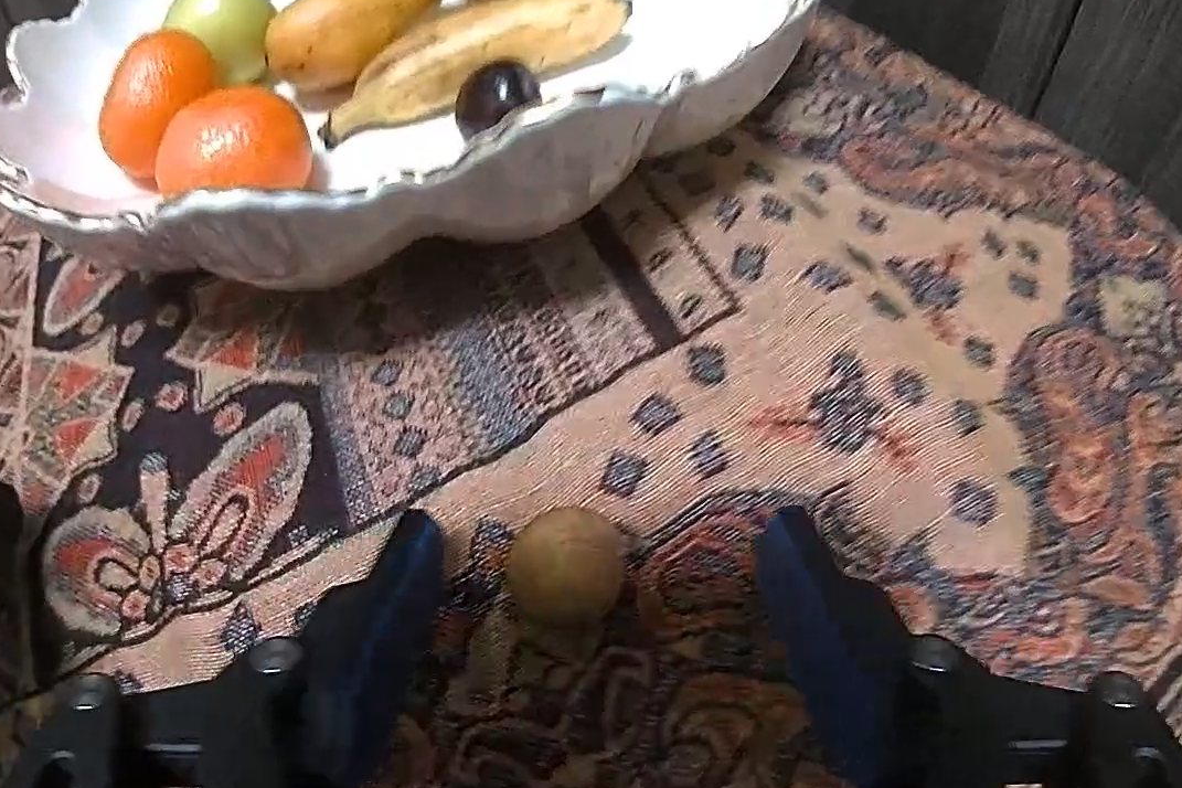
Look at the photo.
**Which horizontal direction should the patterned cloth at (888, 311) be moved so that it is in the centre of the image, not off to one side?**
Left.

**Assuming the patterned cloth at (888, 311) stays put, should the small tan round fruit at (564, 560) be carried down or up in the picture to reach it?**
Up.

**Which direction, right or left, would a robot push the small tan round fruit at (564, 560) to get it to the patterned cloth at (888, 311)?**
Right.

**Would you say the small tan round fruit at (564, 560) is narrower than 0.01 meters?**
No.

